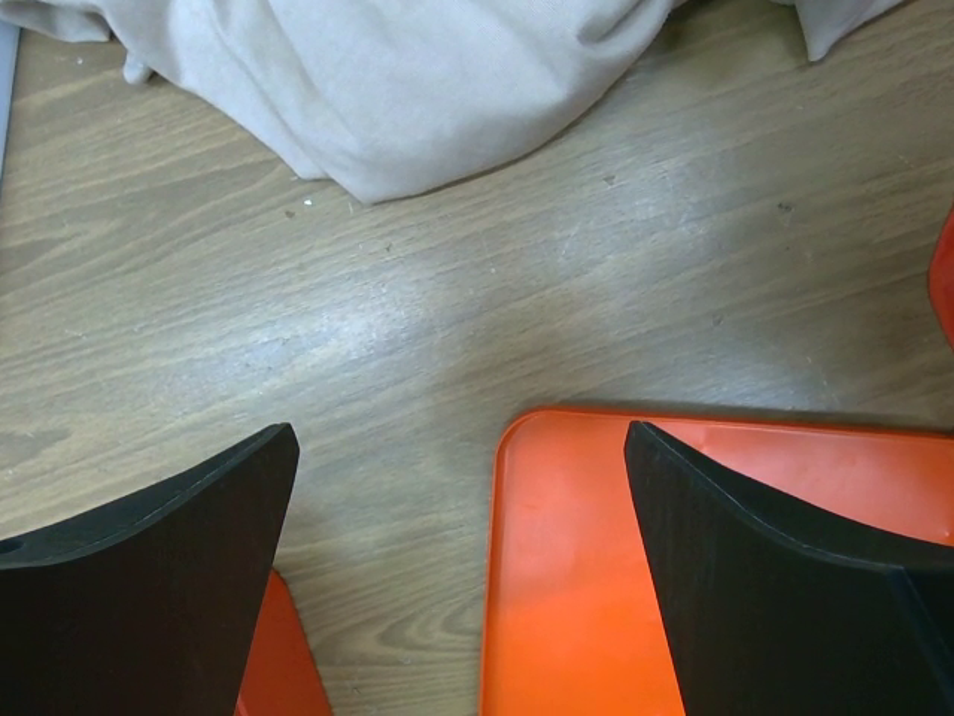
Relative to my fingertips, how far to the side is the orange lid near column 596, row 597? Round it.
right: 5 centimeters
